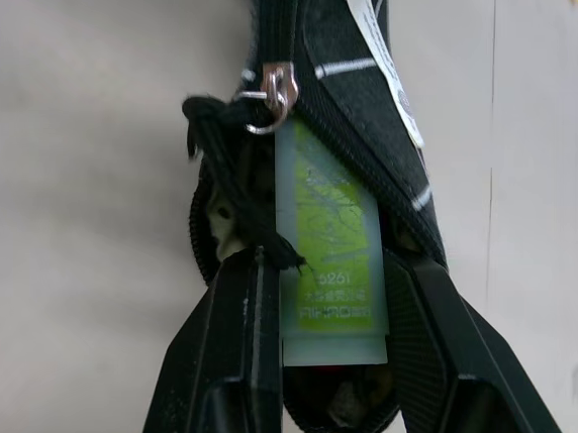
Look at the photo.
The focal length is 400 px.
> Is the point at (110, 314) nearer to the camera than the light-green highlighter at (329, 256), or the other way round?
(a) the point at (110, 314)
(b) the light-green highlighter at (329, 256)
b
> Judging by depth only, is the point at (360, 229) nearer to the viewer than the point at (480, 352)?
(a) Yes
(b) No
b
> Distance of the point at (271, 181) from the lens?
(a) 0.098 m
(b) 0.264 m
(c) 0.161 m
a
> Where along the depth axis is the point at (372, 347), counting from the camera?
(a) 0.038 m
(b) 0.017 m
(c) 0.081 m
c
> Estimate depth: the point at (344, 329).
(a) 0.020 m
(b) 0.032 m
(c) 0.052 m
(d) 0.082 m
d
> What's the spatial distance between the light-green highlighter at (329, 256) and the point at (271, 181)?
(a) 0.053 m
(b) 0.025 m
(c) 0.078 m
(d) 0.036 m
b
